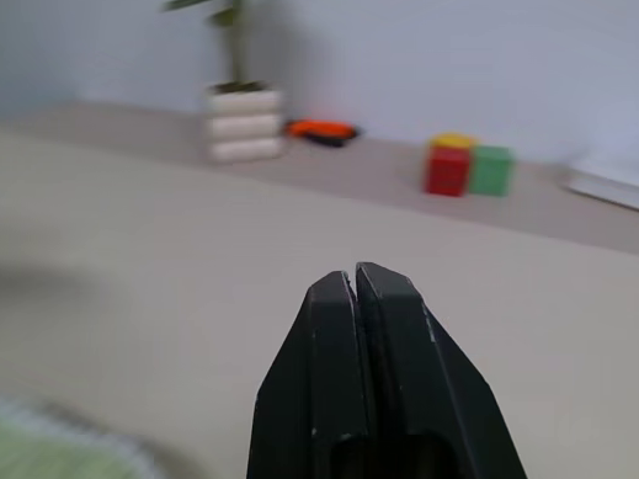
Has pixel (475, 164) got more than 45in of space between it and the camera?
No.
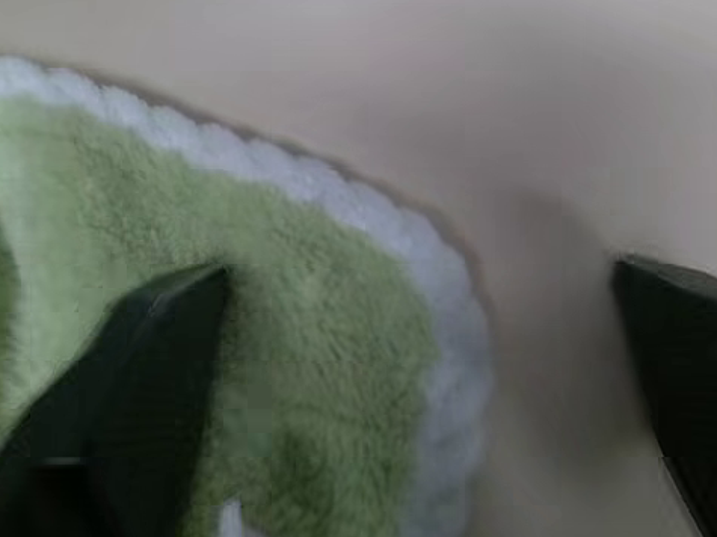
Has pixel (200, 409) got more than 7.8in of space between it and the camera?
No.
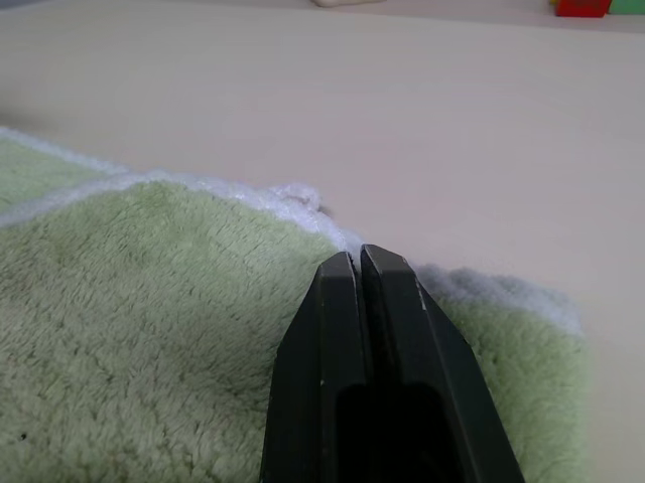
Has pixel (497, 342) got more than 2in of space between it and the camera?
Yes.
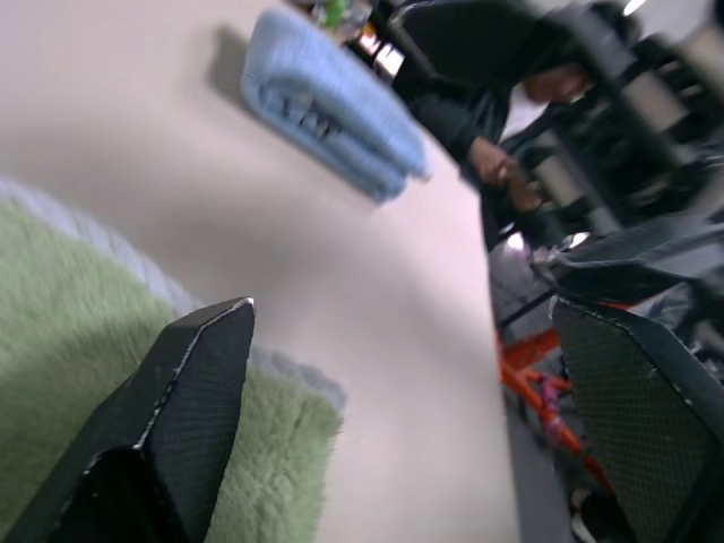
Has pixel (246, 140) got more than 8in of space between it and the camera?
Yes.
